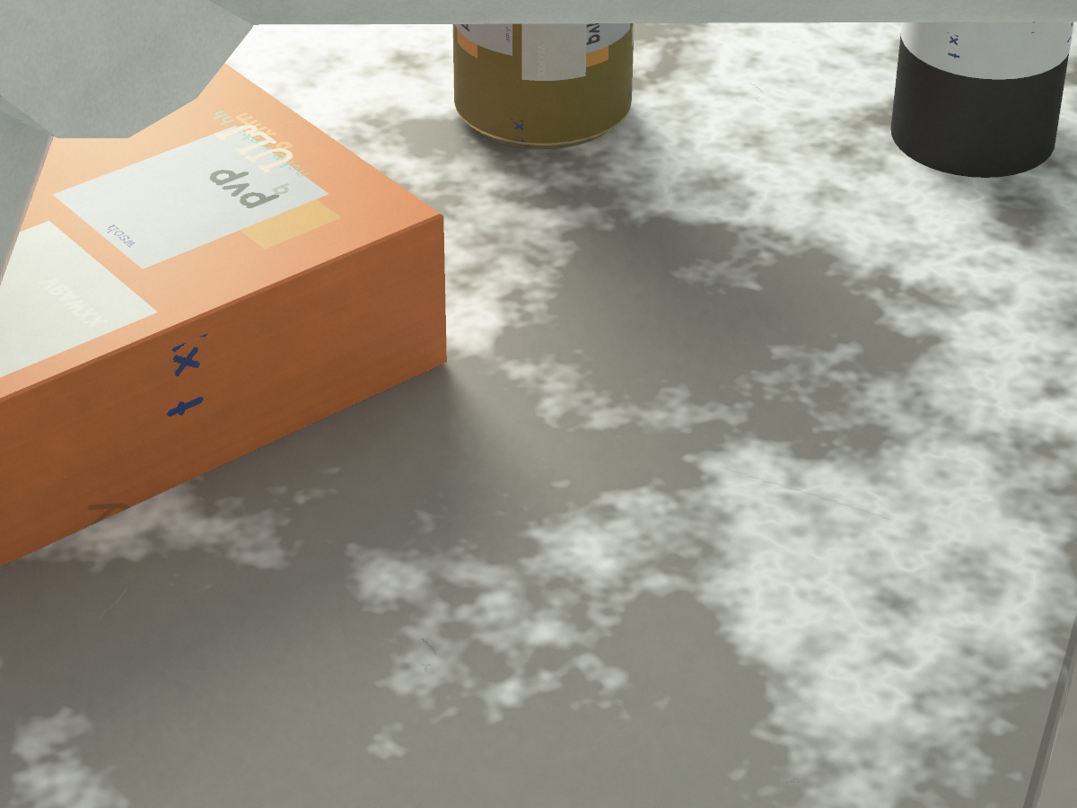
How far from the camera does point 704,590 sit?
690 millimetres

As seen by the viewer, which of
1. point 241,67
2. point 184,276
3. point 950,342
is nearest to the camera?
point 184,276

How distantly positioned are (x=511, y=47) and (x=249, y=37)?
141mm

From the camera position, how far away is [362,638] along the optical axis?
0.673m

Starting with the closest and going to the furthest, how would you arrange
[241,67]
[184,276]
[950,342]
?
[184,276] → [950,342] → [241,67]

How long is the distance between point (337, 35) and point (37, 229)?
246 mm

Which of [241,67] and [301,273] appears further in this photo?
[241,67]

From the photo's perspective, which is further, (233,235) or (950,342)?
(950,342)

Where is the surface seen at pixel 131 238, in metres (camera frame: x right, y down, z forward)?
(-0.122, -0.050, 0.731)

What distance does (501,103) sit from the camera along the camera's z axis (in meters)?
0.871

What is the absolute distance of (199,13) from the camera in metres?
0.433

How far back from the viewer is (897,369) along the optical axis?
2.545ft

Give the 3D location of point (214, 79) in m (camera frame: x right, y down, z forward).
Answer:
(-0.108, -0.108, 0.808)

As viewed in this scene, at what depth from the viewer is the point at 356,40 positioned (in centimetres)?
94.8

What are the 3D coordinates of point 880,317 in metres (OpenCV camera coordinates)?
(0.113, -0.028, 0.799)

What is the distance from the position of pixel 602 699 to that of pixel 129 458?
0.524 feet

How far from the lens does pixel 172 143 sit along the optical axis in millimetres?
775

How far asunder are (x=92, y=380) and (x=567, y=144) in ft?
0.835

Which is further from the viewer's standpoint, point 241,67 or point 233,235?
point 241,67

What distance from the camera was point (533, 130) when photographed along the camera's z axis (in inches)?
34.41

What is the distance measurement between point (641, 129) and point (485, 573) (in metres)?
0.255

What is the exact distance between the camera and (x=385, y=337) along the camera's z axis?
2.468 feet

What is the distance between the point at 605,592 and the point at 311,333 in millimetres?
122
